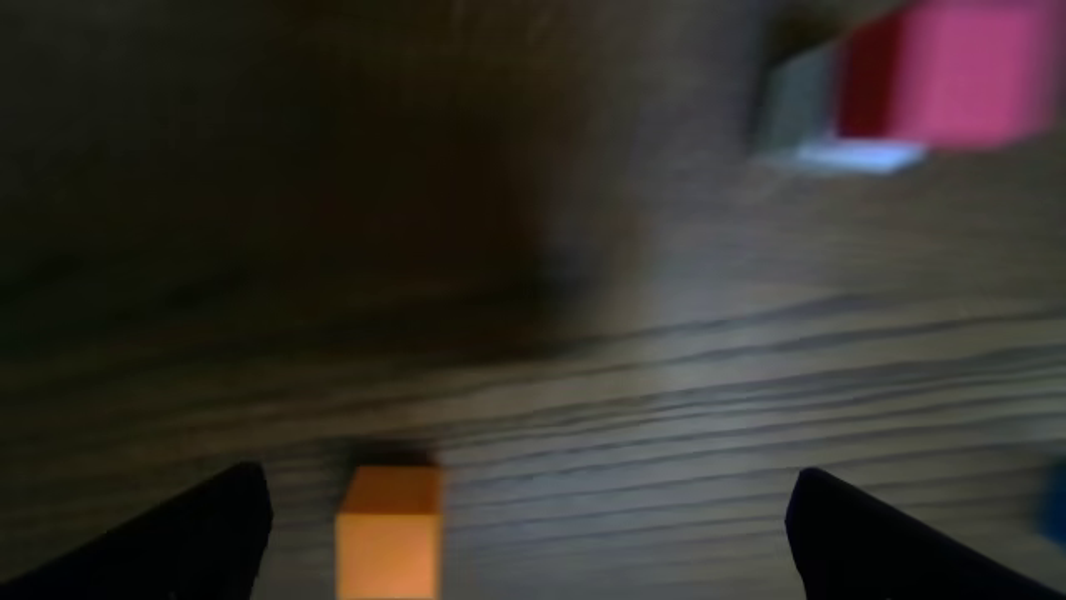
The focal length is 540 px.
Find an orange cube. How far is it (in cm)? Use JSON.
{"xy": [392, 532], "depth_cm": 13.9}
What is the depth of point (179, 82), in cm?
13.6
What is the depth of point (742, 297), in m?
0.160
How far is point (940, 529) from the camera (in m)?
0.182
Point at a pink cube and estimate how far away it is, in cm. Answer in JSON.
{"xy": [966, 69], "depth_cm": 10.7}
